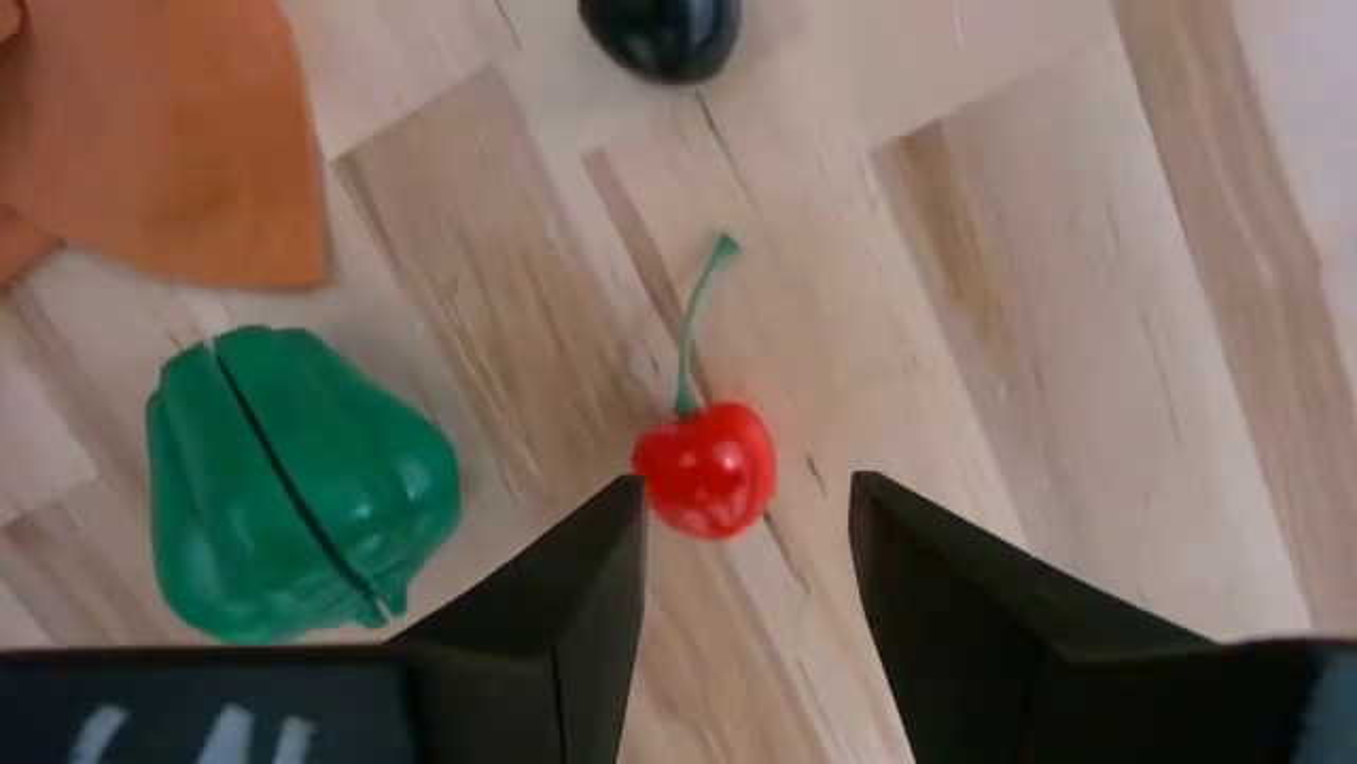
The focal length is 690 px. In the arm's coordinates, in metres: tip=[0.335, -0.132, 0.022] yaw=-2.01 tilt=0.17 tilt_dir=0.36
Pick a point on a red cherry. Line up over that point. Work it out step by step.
Red cherry: pixel (705, 459)
Where the gripper would land: (761, 463)
Error right in the image ≈ -0.010 m
Error up in the image ≈ 0.002 m
Image right, in the arm's axes = (cos(yaw), sin(yaw)) = (cos(-2.01), sin(-2.01)) = (-0.425, -0.905)
Image up, in the arm's axes = (-sin(yaw), cos(yaw)) = (0.905, -0.425)
Move = error right × image right + error up × image up = -0.010 × (-0.425, -0.905) + 0.002 × (0.905, -0.425) = (0.006, 0.008) m
Goal = tip + move = (0.335, -0.132) + (0.006, 0.008) = (0.341, -0.124) m
Length of the move = √(0.006² + 0.008²) = 0.010 m
Lined up already (within 0.02 m)? 0.010 < 0.02, so yes
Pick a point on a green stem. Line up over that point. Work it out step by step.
Green stem: pixel (728, 247)
Where the gripper would land: (761, 463)
Error right in the image ≈ -0.007 m
Error up in the image ≈ 0.038 m
Image right, in the arm's axes = (cos(yaw), sin(yaw)) = (cos(-2.01), sin(-2.01)) = (-0.425, -0.905)
Image up, in the arm's axes = (-sin(yaw), cos(yaw)) = (0.905, -0.425)
Move = error right × image right + error up × image up = -0.007 × (-0.425, -0.905) + 0.038 × (0.905, -0.425) = (0.037, -0.010) m
Goal = tip + move = (0.335, -0.132) + (0.037, -0.010) = (0.372, -0.142) m
Length of the move = √(0.037² + (-0.010)²) = 0.038 m
Lined up already (within 0.02 m)? 0.038 ≥ 0.02, so no
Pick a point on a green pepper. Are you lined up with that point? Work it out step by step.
Green pepper: pixel (304, 470)
Where the gripper would land: (761, 463)
Error right in the image ≈ -0.071 m
Error up in the image ≈ 0.005 m
Image right, in the arm's axes = (cos(yaw), sin(yaw)) = (cos(-2.01), sin(-2.01)) = (-0.425, -0.905)
Image up, in the arm's axes = (-sin(yaw), cos(yaw)) = (0.905, -0.425)
Move = error right × image right + error up × image up = -0.071 × (-0.425, -0.905) + 0.005 × (0.905, -0.425) = (0.035, 0.062) m
Goal = tip + move = (0.335, -0.132) + (0.035, 0.062) = (0.370, -0.070) m
Length of the move = √(0.035² + 0.062²) = 0.071 m
Lined up (within 0.02 m)? 0.071 ≥ 0.02, so no
